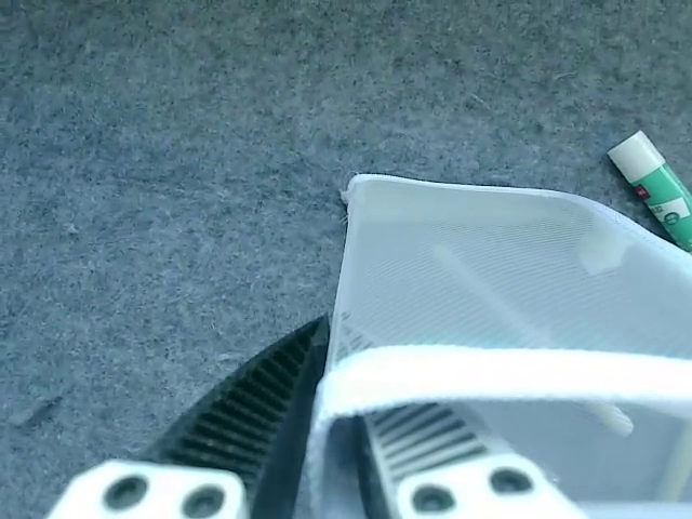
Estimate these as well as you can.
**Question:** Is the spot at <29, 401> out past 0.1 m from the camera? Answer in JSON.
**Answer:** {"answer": true}

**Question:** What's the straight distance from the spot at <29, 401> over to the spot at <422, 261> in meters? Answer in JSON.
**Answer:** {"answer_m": 0.237}

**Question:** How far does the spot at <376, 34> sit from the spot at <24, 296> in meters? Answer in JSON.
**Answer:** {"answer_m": 0.261}

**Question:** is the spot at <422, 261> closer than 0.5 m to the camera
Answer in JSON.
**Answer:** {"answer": true}

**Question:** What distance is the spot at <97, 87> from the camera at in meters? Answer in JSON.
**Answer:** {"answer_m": 0.301}

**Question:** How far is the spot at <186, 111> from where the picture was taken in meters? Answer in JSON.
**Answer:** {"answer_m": 0.296}

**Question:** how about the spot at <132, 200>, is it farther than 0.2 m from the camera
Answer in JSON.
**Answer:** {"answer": true}

